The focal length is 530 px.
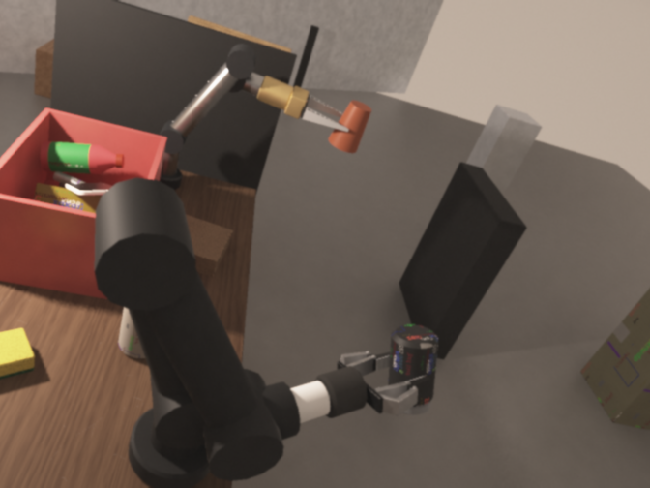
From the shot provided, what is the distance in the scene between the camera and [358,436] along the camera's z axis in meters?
1.71

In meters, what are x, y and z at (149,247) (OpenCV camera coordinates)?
(-0.158, 0.003, 0.467)

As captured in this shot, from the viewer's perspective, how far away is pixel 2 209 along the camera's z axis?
0.82m

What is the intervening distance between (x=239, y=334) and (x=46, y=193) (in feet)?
1.52

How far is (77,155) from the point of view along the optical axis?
106.6cm

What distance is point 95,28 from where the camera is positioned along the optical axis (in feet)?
4.20

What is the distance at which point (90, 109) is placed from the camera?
138.7 centimetres

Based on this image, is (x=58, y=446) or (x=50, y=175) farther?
(x=50, y=175)

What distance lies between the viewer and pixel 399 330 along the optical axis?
0.80 meters

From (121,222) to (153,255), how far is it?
0.04 meters

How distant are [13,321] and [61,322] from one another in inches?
2.85

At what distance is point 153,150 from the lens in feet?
3.86

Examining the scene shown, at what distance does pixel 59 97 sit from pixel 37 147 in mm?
374

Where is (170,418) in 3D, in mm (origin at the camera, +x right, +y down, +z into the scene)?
(-184, 208, 617)

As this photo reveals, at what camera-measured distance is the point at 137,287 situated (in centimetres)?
48.8

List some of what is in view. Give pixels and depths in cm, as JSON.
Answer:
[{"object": "bottle", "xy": [78, 158], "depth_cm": 106.7}, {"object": "jar", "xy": [414, 361], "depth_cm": 76.4}, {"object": "phone", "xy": [88, 188], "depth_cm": 96.6}]

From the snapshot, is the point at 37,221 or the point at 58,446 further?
the point at 37,221
